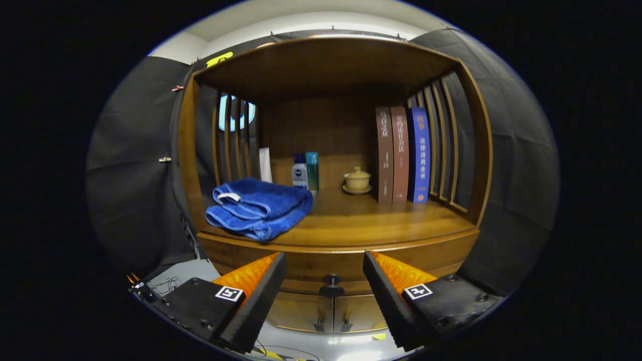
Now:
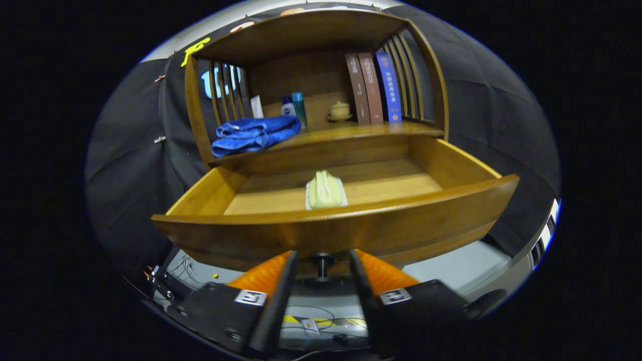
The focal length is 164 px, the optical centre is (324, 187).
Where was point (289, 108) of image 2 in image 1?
[301, 169]
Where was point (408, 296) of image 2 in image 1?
on the gripper
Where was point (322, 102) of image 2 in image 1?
[338, 166]
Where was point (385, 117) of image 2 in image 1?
[409, 197]
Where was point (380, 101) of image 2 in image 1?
[408, 176]
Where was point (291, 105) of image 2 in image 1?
[303, 166]
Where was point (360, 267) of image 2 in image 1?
on the gripper
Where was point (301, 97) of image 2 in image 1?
[316, 159]
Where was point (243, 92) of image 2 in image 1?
[252, 138]
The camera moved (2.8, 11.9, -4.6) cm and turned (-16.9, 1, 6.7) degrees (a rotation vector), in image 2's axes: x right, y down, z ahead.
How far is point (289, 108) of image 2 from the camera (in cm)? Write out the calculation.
Same point in image 1: (301, 169)
Lens distortion: too large to triangulate
Estimated depth ≈ 49.8 cm
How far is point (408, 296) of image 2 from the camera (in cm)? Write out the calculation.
Same point in image 1: it moves with the camera, so can't triangulate
Estimated depth ≈ 5.5 cm
